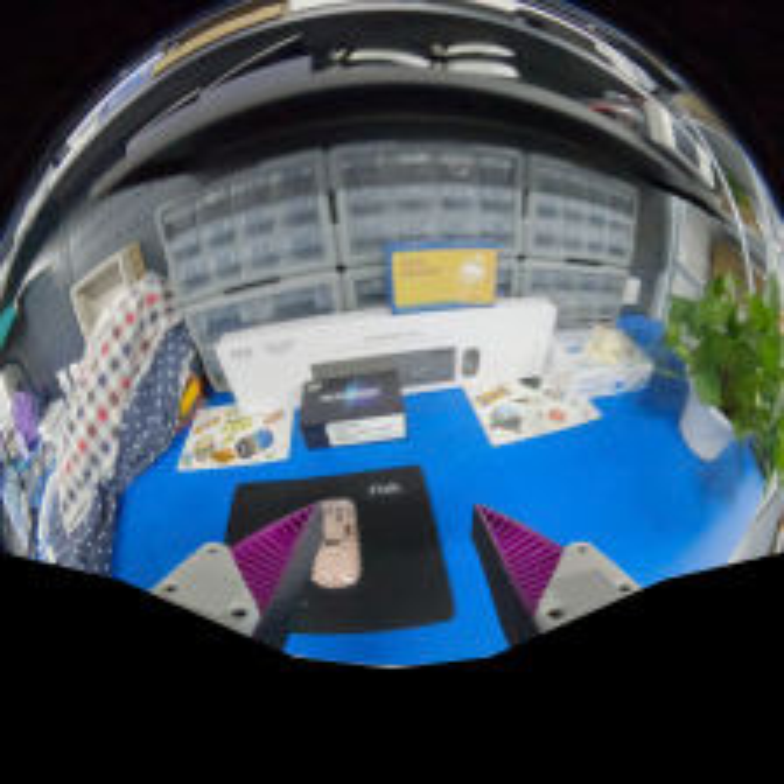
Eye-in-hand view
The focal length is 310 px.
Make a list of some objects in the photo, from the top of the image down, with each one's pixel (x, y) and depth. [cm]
- clear plastic drawer cabinet: [383, 194], 36.2 cm
- clear plastic drawer cabinet: [572, 211], 38.6 cm
- clear plastic drawer cabinet: [271, 222], 36.7 cm
- yellow box: [425, 274], 38.4 cm
- clear plastic drawer cabinet: [365, 288], 44.9 cm
- clear plastic drawer cabinet: [302, 295], 44.5 cm
- clear plastic drawer cabinet: [582, 295], 49.8 cm
- white keyboard box: [428, 351], 45.7 cm
- white tissue pack: [593, 362], 43.1 cm
- black box: [369, 407], 41.3 cm
- sticker sheet: [512, 411], 45.5 cm
- sticker sheet: [218, 439], 45.1 cm
- black mouse pad: [404, 582], 27.2 cm

